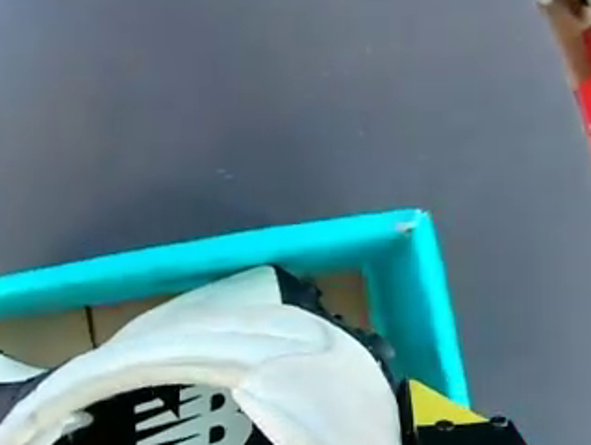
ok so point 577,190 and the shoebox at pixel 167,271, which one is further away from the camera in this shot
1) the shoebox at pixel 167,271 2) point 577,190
2)
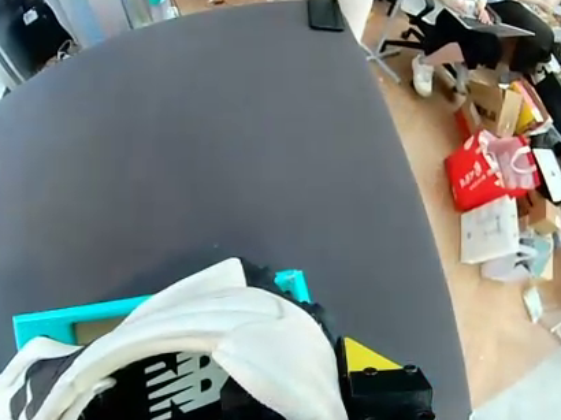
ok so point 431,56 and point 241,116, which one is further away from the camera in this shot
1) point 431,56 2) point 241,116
1)
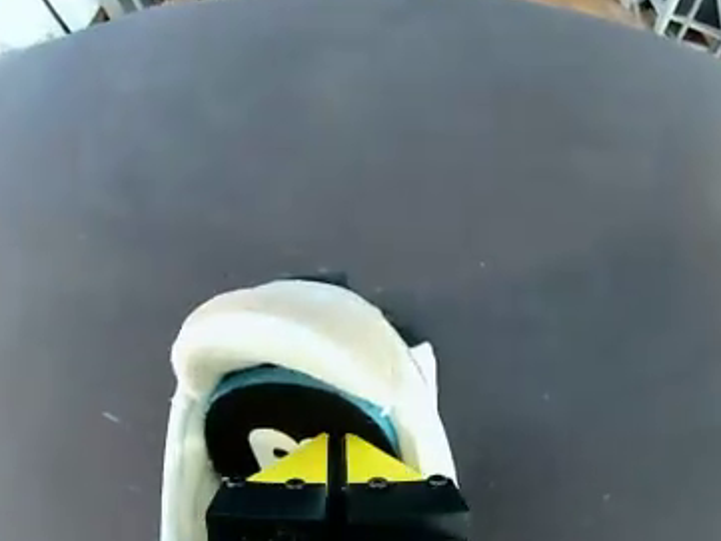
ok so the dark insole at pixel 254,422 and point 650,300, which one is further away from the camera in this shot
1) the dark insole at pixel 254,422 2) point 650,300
2)
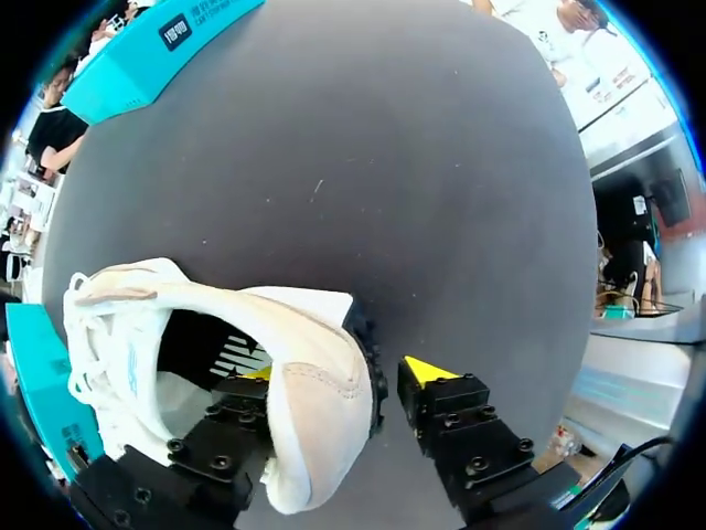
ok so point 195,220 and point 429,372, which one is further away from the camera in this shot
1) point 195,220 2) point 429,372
1)
